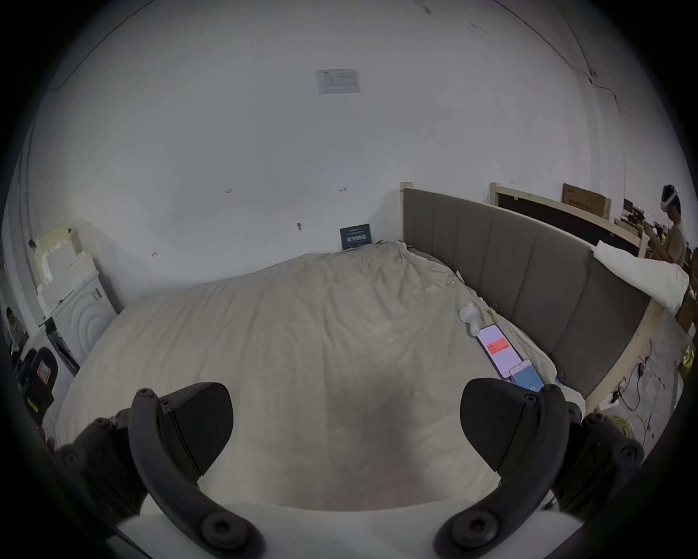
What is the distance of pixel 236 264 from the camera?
3.568ft

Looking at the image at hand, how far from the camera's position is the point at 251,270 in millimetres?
1126

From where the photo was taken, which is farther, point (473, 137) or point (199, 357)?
point (473, 137)

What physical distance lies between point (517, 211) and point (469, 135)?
24.34 inches

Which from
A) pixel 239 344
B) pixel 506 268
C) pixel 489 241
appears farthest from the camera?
pixel 239 344

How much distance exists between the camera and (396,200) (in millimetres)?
1138

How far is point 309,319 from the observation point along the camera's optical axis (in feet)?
2.12

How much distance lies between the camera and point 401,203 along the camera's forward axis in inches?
42.85

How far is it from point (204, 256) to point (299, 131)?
87.2 centimetres

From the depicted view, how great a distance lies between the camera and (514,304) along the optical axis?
0.44m

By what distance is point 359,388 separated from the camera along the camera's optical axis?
1.378ft

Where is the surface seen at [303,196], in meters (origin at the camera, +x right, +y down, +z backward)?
(-0.241, -0.442, -1.020)

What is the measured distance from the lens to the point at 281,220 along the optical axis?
104.8 centimetres

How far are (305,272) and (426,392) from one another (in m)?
0.74

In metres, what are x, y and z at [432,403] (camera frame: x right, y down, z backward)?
(0.174, 0.258, -0.362)

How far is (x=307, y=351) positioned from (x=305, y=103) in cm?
112.5

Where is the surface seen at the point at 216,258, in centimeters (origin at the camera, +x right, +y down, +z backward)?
(-77.1, -12.5, -104.2)

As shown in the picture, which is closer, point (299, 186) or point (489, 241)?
point (489, 241)

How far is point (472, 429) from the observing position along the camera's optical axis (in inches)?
2.55

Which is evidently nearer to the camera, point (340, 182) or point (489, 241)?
point (489, 241)

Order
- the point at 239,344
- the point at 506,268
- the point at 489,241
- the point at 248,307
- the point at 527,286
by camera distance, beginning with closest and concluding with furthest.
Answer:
the point at 527,286, the point at 506,268, the point at 489,241, the point at 239,344, the point at 248,307

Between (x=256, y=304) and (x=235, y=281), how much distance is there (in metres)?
0.34

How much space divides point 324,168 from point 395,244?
0.55 meters
